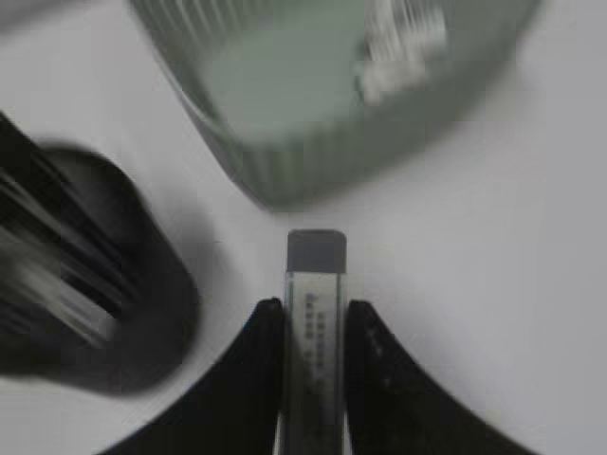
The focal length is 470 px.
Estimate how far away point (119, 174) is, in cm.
18.3
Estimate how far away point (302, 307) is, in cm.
10.5
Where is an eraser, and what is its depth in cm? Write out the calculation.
Location: (315, 285)
Endpoints: (286, 341), (344, 343)
Size in the image = √((344 - 286)² + (343 - 341)²) = 58 px
Physical size ≈ 1.3 cm
Depth = focal length · physical size / size in the image = 470 · 1.3 / 58 = 10.5 cm
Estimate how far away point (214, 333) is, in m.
0.254
